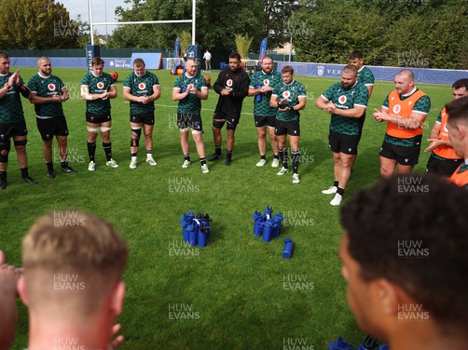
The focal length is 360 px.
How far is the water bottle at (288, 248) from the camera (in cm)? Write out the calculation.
Endpoints: (289, 238), (286, 258)
True size ≈ 31.2 cm
Size in the image = √((289 − 286)² + (258 − 238)²) = 20 px
Depth = focal length × true size / size in the image = 360 × 31.2 / 20 = 561.6 cm
